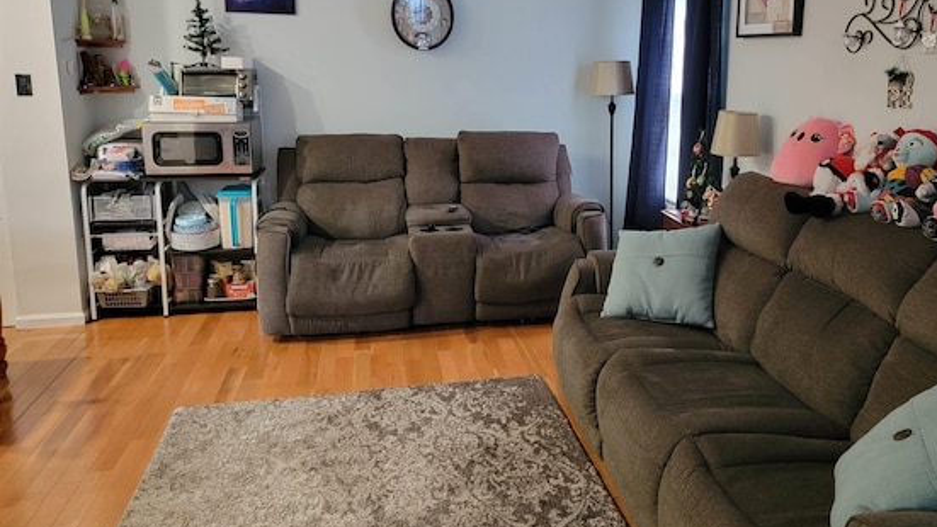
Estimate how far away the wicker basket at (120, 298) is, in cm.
402.7
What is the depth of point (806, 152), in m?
2.957
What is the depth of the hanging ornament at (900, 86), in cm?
266.8
